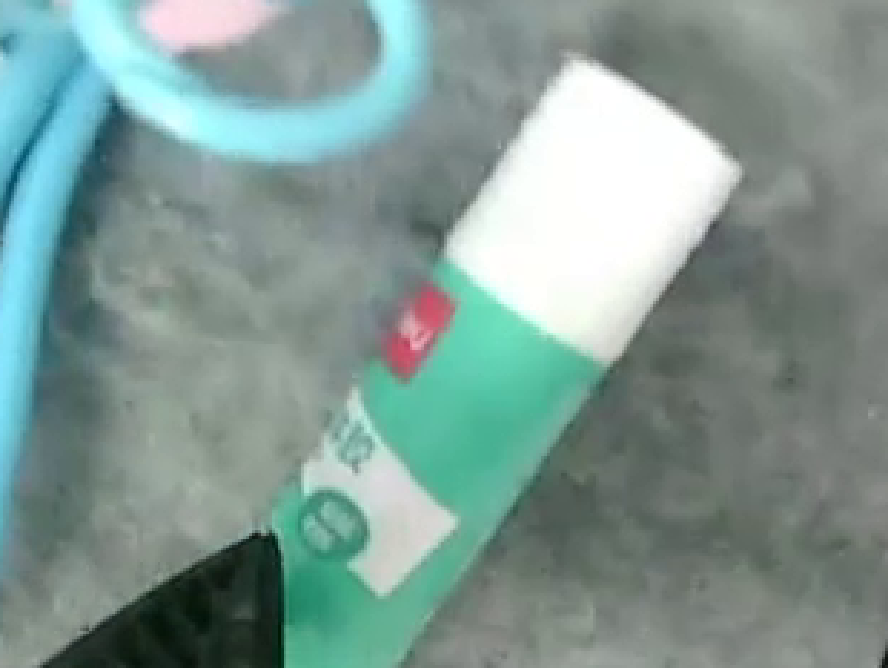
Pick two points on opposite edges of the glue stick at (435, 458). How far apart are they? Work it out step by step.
Actual span ~ 2.1 cm
Opposite edges: (347, 399), (511, 509)
Apparent span = sqrt((511 - 347)**2 + (509 - 399)**2) = 197 px
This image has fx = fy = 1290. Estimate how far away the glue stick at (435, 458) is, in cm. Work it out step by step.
Distance = focal length * actual span / apparent span = 1290 * 2.1 / 197 = 13.8 cm
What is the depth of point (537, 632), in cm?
14.7
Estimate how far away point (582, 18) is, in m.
0.132
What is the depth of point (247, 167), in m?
0.137
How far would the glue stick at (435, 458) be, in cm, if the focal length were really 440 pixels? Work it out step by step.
Distance = focal length * actual span / apparent span = 440 * 2.1 / 197 = 4.7 cm
